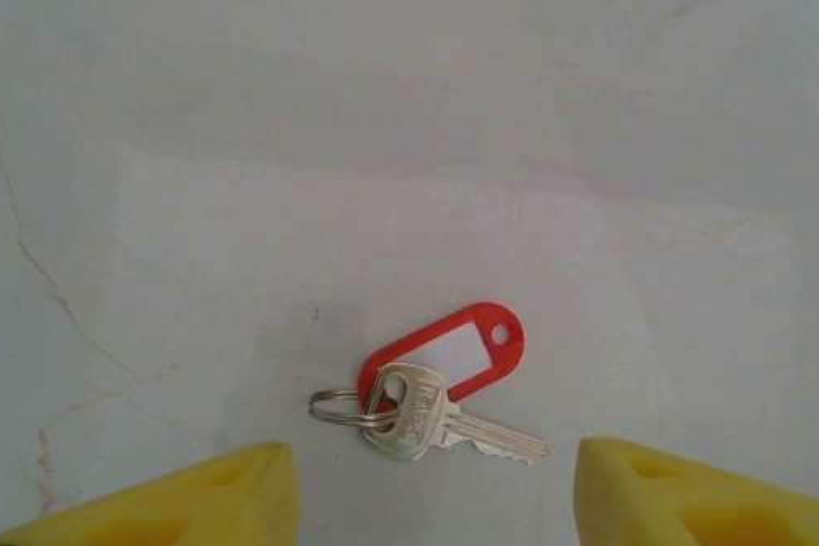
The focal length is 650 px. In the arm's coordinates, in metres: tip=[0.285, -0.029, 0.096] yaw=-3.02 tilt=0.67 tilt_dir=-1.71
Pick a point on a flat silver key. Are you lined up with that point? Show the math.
Flat silver key: at (424, 404)
Going straight down, the gripper lands at: (376, 420)
Offset right in the image ≈ 0.013 m
Offset up in the image ≈ 0.004 m
Image right, in the arm's axes = (cos(yaw), sin(yaw)) = (cos(-3.02), sin(-3.02)) = (-0.993, -0.121)
Image up, in the arm's axes = (-sin(yaw), cos(yaw)) = (0.121, -0.993)
Move = offset right × image right + offset up × image up = 0.013 × (-0.993, -0.121) + 0.004 × (0.121, -0.993) = (-0.012, -0.006) m
New position = tip + move = (0.285, -0.029) + (-0.012, -0.006) = (0.273, -0.035) m
Length of the move = √((-0.012)² + (-0.006)²) = 0.013 m
Lined up (within 0.02 m)? 0.013 < 0.02, so yes
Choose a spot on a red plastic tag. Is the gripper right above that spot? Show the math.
Red plastic tag: at (448, 355)
Going straight down, the gripper lands at: (376, 420)
Offset right in the image ≈ 0.020 m
Offset up in the image ≈ 0.017 m
Image right, in the arm's axes = (cos(yaw), sin(yaw)) = (cos(-3.02), sin(-3.02)) = (-0.993, -0.121)
Image up, in the arm's axes = (-sin(yaw), cos(yaw)) = (0.121, -0.993)
Move = offset right × image right + offset up × image up = 0.020 × (-0.993, -0.121) + 0.017 × (0.121, -0.993) = (-0.018, -0.019) m
New position = tip + move = (0.285, -0.029) + (-0.018, -0.019) = (0.267, -0.048) m
Length of the move = √((-0.018)² + (-0.019)²) = 0.026 m
Lined up (within 0.02 m)? 0.026 ≥ 0.02, so no
